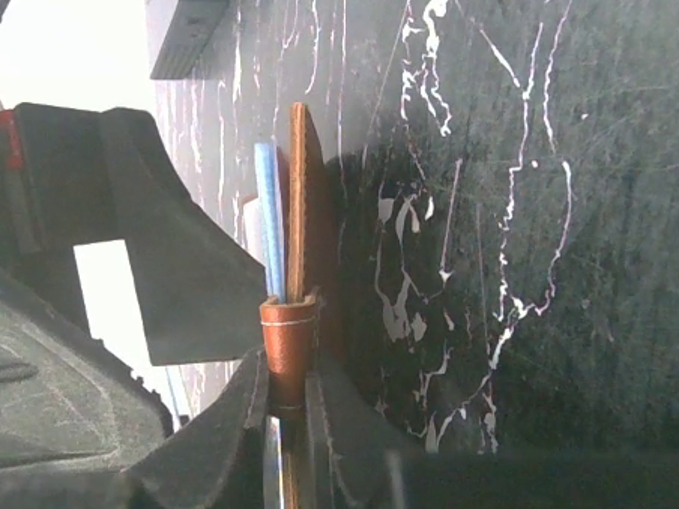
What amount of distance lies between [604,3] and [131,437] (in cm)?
11.6

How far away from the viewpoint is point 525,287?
12.4 centimetres

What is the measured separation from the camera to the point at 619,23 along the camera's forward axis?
0.099 metres

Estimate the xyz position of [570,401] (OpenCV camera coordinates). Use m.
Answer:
(0.040, 0.026, 0.115)

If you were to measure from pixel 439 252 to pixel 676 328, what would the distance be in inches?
2.55

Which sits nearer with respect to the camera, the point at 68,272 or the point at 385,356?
the point at 385,356

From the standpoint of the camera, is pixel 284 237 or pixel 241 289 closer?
pixel 284 237

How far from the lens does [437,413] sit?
15.9 cm

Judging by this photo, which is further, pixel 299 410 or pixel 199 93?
pixel 199 93

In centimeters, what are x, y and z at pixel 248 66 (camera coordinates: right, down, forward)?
(-4.2, -8.6, 30.0)

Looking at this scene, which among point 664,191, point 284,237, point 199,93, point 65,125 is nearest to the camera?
point 664,191

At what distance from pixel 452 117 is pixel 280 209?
0.138ft

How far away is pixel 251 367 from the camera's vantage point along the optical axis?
124mm

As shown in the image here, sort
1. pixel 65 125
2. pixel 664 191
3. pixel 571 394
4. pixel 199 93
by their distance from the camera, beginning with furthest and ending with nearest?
pixel 199 93
pixel 65 125
pixel 571 394
pixel 664 191

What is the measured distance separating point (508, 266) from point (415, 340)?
46 mm

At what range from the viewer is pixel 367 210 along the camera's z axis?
0.622 ft

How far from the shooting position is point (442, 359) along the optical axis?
0.510 ft

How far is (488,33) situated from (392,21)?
4.2 centimetres

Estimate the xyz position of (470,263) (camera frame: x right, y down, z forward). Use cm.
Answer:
(2.8, 0.2, 14.1)

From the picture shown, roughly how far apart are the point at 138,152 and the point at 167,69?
21.9cm

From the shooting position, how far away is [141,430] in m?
0.131

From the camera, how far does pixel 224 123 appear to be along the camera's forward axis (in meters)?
0.362

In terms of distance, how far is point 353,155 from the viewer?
0.196 m
